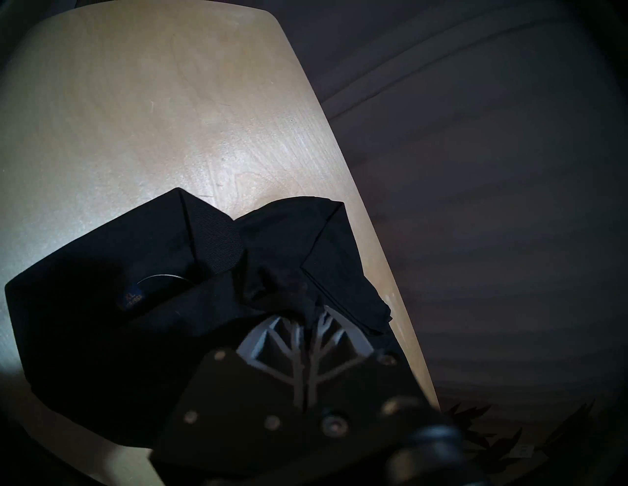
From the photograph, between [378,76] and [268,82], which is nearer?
[268,82]

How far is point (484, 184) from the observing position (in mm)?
716

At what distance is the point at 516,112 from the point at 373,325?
0.745 m

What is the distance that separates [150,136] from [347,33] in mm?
854

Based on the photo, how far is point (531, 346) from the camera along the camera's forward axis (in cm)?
81.4

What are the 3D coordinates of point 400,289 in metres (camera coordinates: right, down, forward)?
(0.423, 0.225, 1.095)

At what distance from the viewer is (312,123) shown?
33.2 cm

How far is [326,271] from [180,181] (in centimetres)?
18.2

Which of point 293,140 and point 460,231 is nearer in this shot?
point 293,140

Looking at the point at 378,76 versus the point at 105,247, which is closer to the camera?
the point at 105,247

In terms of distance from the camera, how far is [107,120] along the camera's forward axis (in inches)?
5.88

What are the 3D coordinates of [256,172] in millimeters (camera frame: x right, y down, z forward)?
(-56, -72, 246)

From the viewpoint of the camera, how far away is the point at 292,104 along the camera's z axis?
1.009 feet

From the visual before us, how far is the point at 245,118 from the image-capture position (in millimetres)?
246

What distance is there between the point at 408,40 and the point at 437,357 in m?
1.362

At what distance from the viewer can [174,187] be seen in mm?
183

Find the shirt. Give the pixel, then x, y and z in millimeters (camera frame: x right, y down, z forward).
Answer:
(169,288), at (-102, 34, 165)

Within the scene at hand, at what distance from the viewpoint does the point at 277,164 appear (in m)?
0.270
